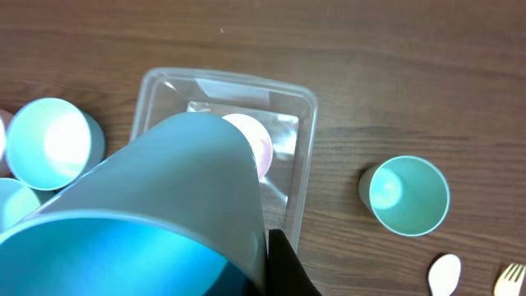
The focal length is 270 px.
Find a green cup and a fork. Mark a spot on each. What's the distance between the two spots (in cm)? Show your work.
Green cup: pixel (403, 186), depth: about 33.0 cm
Fork: pixel (510, 279), depth: about 31.3 cm
Difference across the image: about 16.0 cm
Depth difference = 33.0 - 31.3 = 1.7 cm
Straight-line distance = sqrt(difference across the image^2 + depth difference^2) = sqrt(16.0^2 + 1.7^2) = 16.1 cm
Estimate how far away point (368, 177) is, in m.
0.291
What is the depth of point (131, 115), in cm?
38.3
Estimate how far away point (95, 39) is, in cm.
39.7
